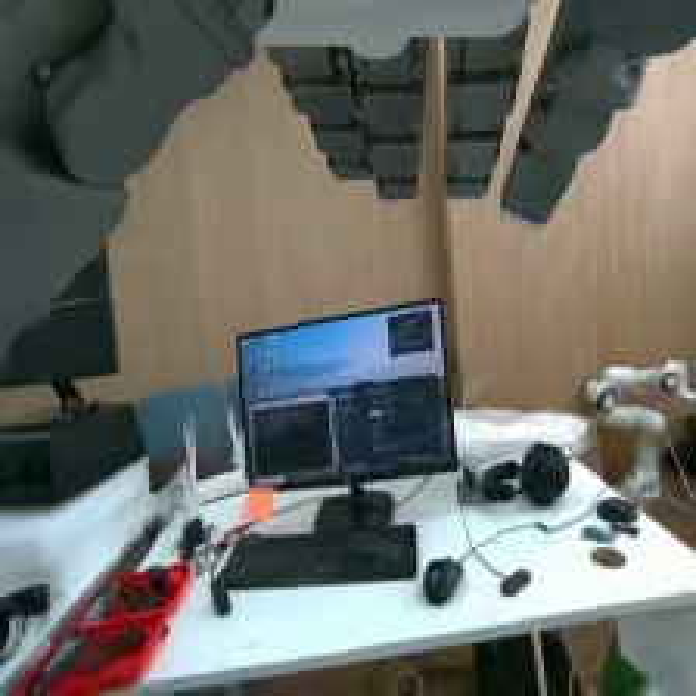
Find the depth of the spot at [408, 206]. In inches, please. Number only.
106.2
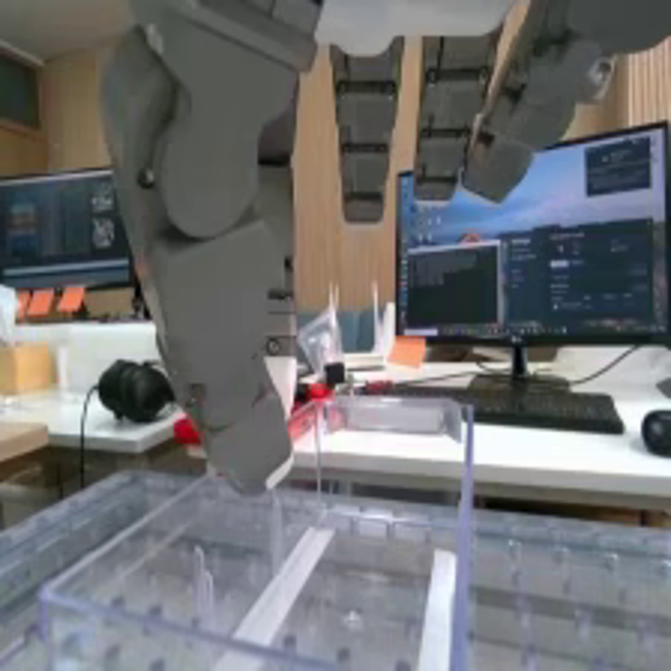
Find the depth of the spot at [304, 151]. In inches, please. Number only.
111.8
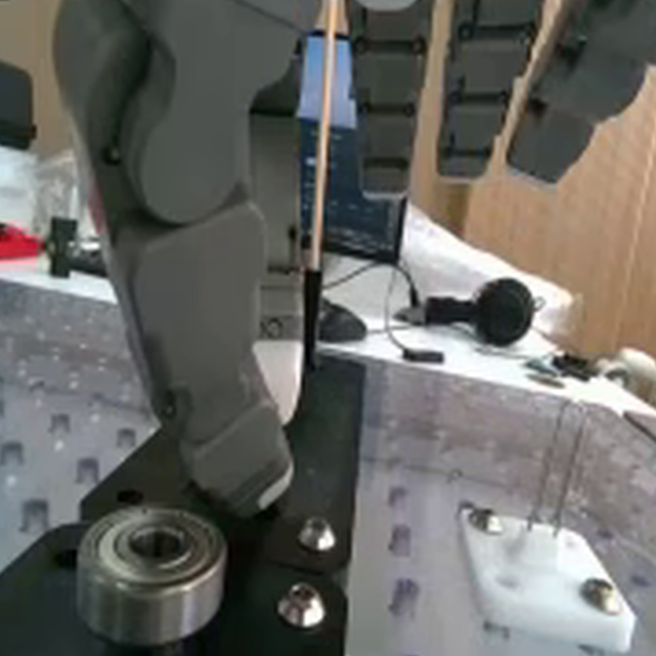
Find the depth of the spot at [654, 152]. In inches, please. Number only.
91.3
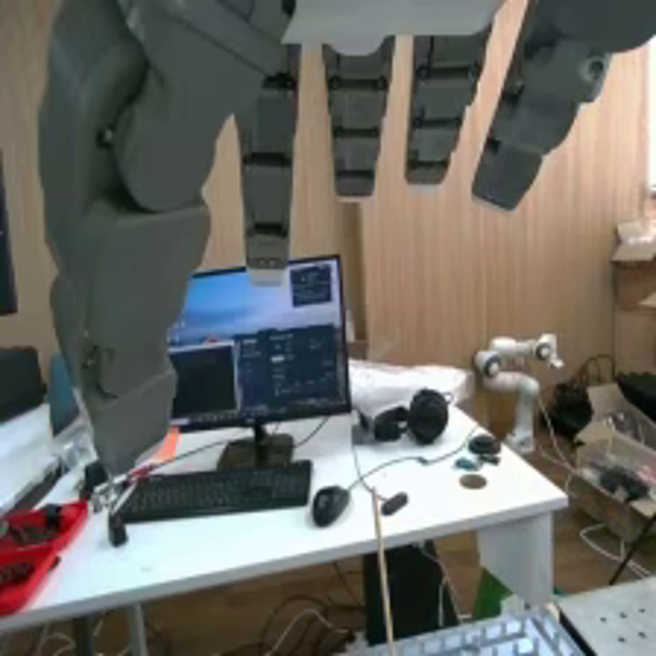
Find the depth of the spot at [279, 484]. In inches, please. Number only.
36.5
